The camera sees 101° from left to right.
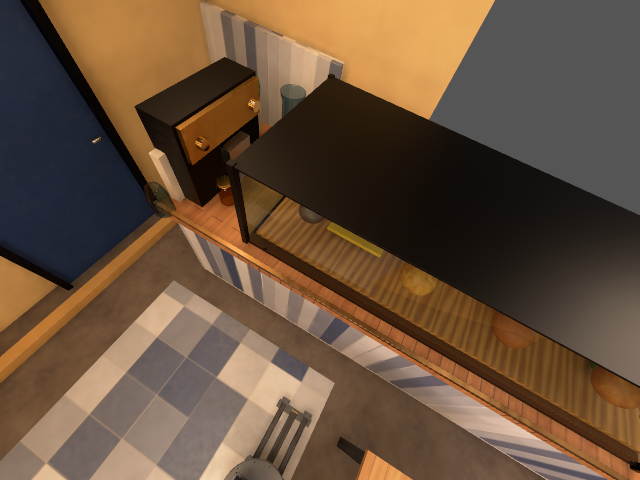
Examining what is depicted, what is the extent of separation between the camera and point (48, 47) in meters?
1.54

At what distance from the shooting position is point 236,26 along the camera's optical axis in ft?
7.40

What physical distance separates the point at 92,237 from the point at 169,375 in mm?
1425

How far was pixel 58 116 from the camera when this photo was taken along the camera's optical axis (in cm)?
173.7

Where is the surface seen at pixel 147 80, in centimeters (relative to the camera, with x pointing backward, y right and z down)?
(-220.2, -144.7, -133.8)

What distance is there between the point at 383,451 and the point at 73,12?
3739 mm

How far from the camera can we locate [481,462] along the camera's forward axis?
2179mm

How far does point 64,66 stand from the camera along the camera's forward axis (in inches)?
63.96

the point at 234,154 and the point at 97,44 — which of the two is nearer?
the point at 234,154

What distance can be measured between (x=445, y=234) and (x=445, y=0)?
149.7cm

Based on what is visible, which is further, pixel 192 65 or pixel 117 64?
pixel 192 65

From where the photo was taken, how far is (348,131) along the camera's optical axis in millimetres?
1376

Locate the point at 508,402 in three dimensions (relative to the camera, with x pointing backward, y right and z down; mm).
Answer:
(-1447, 1039, 895)

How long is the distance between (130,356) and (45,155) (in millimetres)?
1624

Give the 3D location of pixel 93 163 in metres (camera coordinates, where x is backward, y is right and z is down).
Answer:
(-2.079, -1.793, -0.606)

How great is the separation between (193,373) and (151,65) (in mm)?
2581

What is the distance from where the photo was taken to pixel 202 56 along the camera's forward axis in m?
2.55

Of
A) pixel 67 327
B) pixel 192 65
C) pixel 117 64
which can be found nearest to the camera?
pixel 117 64

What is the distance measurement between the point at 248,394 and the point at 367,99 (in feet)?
7.78

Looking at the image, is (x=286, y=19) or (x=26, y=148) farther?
(x=286, y=19)

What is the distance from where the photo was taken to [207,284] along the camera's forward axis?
2.60 metres

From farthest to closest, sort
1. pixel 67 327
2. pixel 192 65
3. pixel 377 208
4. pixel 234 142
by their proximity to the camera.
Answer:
pixel 192 65 → pixel 67 327 → pixel 234 142 → pixel 377 208

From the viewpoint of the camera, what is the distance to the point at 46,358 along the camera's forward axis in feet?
6.92
